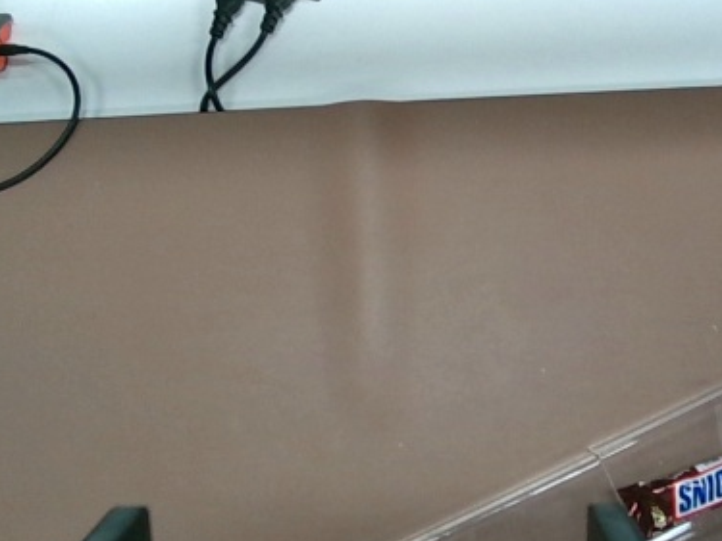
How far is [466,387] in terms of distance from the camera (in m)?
0.59

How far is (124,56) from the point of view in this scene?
683 millimetres

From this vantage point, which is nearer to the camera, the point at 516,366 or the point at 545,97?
the point at 516,366

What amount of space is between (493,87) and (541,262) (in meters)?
0.17

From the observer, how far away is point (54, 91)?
2.263ft

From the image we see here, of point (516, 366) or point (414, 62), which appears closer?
point (516, 366)

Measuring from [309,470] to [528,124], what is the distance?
0.34 metres

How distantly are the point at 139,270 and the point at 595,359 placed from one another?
1.215ft

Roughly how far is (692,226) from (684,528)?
0.778ft

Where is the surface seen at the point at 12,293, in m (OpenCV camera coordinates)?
(-0.278, 0.018, 0.642)

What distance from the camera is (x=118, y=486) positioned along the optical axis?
23.35 inches

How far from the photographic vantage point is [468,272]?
61.2cm

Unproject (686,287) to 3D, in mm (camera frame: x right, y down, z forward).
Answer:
(259, 14, 590)

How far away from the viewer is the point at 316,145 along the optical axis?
0.67 m

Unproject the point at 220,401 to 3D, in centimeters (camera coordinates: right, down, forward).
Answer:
(-10.7, 10.0, 60.0)

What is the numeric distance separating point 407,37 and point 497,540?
1.385 ft

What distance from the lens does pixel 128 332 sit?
62.1 centimetres

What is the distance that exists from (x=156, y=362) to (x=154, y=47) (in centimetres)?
27.7

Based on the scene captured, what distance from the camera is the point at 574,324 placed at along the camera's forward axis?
59.2 cm

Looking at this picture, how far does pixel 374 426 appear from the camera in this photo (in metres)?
0.58

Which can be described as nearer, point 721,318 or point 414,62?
point 721,318
